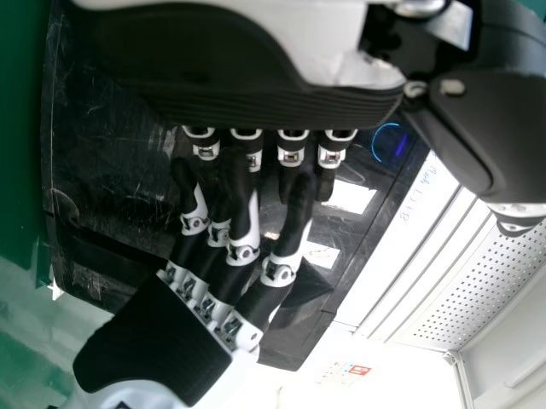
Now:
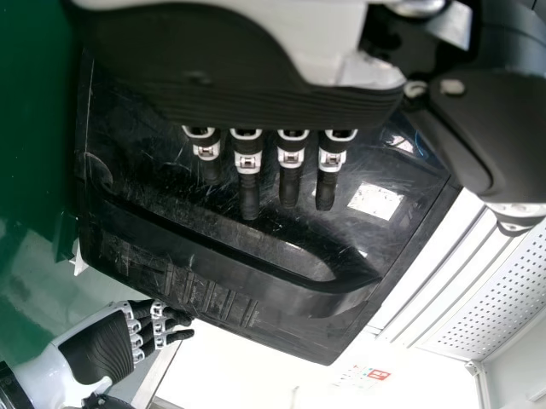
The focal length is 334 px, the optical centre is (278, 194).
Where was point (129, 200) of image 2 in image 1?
[95, 231]
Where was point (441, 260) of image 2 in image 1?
[409, 257]
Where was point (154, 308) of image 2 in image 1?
hidden
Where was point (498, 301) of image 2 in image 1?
[469, 292]
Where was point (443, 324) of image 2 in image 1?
[416, 318]
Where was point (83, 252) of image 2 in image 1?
[57, 280]
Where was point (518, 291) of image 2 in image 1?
[488, 282]
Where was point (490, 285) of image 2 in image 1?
[460, 278]
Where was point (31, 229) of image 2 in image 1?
[9, 262]
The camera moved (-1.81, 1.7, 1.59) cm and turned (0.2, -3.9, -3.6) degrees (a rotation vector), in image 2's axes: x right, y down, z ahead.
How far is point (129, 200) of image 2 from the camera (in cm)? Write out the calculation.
In image 1: (95, 231)
Lens distortion: too large to triangulate
Estimated depth ~ 22.3 cm
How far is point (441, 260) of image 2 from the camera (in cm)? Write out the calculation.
In image 1: (409, 257)
Lens distortion: too large to triangulate
Estimated depth ~ 53.8 cm
